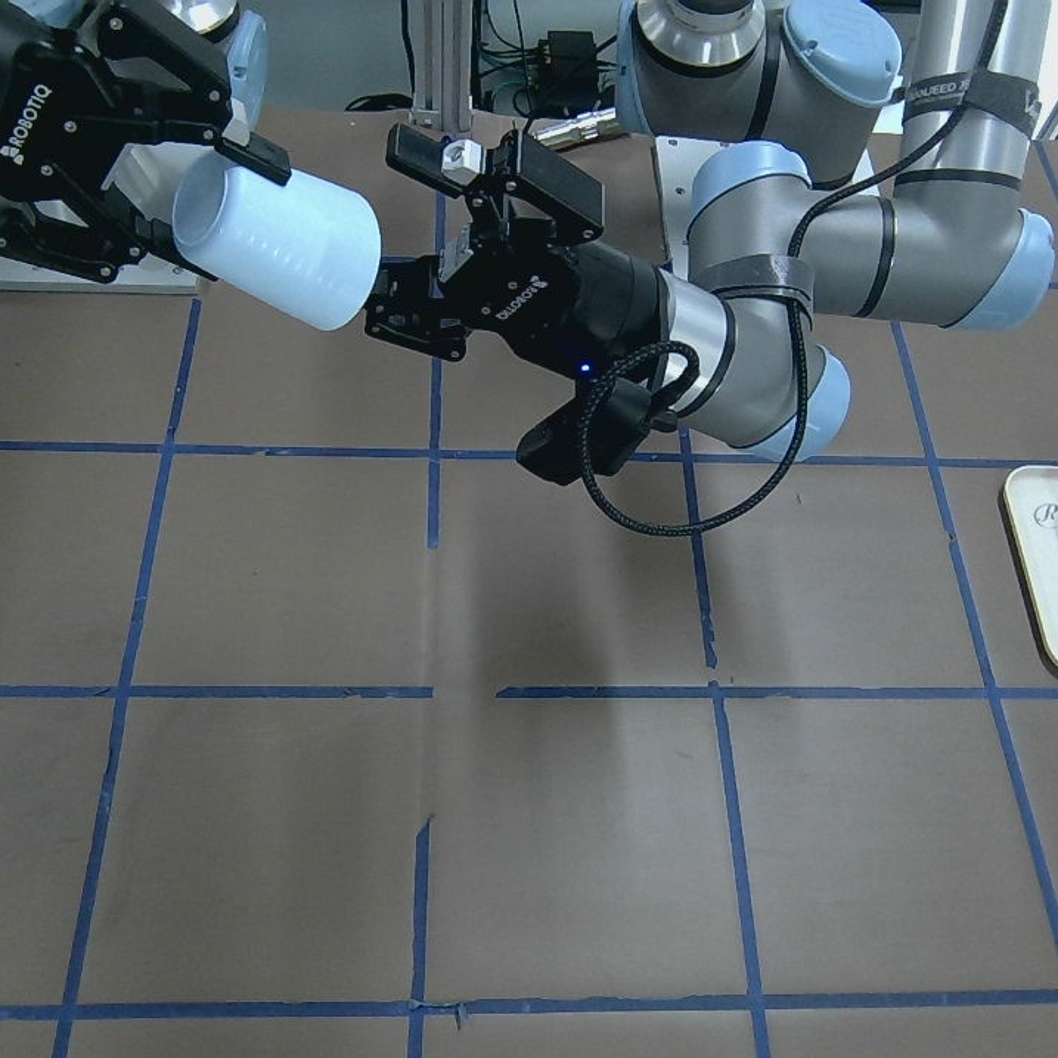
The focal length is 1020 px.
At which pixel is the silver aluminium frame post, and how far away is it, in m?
(443, 52), 1.109 m
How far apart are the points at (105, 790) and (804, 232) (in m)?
0.65
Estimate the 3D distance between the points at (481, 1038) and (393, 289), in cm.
51.6
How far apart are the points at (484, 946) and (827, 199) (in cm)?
56.5
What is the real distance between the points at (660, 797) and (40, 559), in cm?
57.2
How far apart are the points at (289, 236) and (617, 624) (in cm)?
49.2
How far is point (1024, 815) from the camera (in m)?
0.82
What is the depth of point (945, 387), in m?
1.04
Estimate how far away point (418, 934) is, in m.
0.76
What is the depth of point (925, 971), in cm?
76.2
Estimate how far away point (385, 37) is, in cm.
231.3
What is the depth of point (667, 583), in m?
0.91
